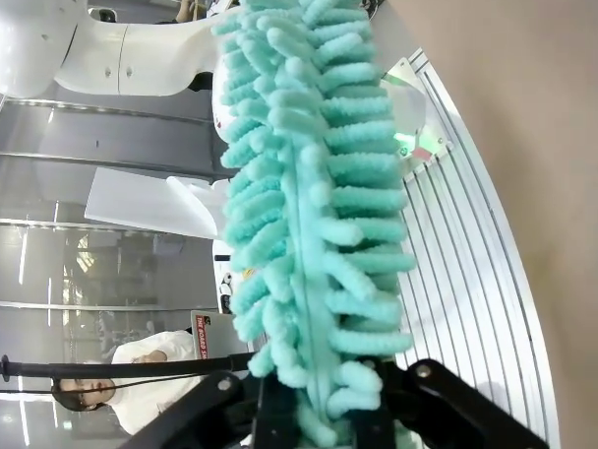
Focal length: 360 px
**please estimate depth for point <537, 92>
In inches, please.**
12.5 in.

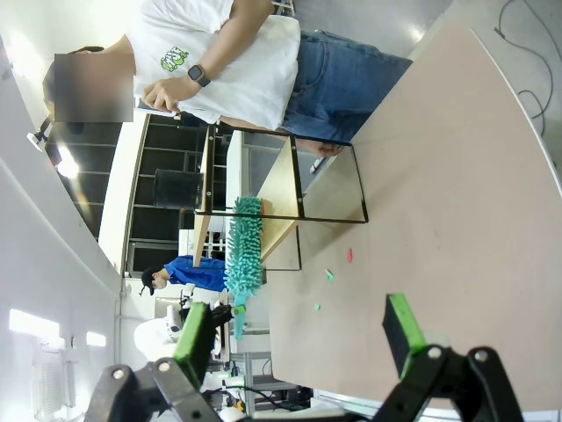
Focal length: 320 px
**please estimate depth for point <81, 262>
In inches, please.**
131.0 in.

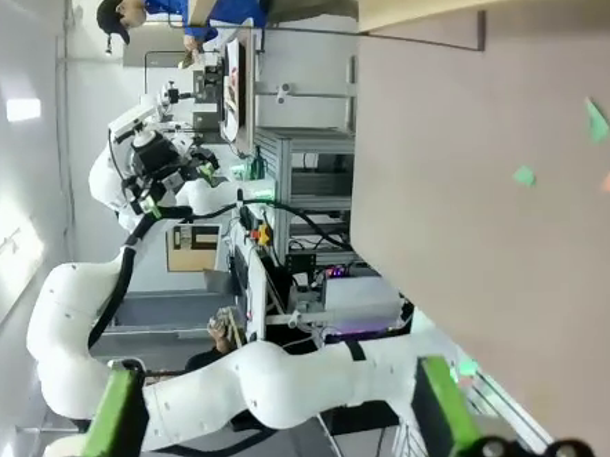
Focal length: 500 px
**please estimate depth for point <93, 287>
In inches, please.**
32.4 in.

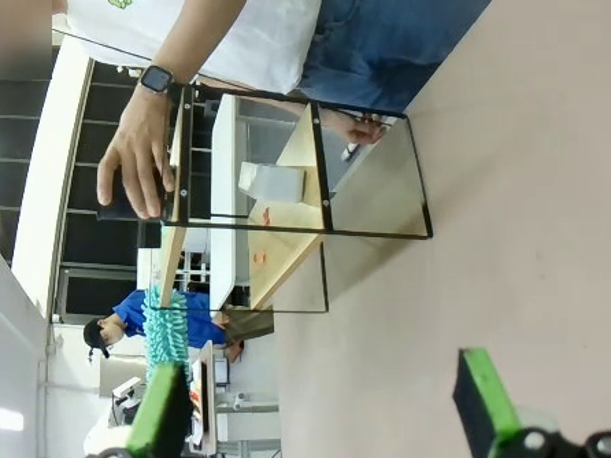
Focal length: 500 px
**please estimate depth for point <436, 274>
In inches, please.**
25.1 in.

